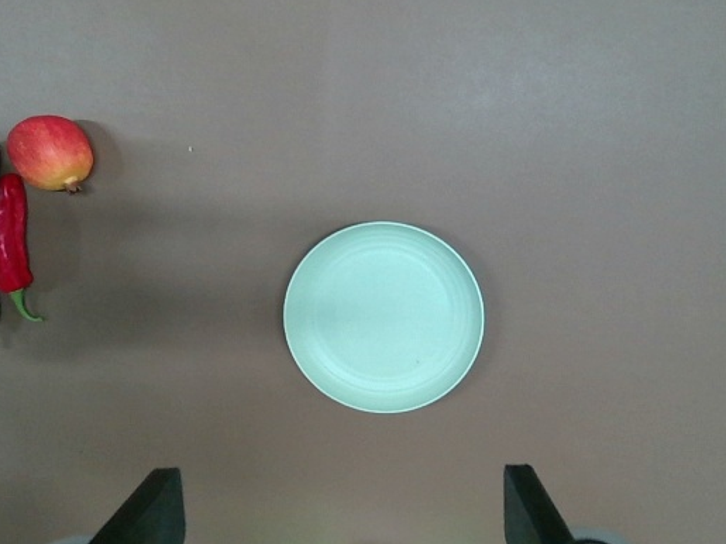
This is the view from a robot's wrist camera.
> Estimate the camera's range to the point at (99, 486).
~0.728 m.
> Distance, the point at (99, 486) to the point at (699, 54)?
~0.877 m.
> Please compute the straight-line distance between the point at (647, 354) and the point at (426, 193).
~0.315 m.
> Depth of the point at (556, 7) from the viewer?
~0.541 m.
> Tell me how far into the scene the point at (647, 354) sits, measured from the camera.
~0.612 m.
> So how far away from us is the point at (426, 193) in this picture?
~0.597 m.
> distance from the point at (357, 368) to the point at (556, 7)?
~0.440 m.
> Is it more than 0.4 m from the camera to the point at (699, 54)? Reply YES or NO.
YES.
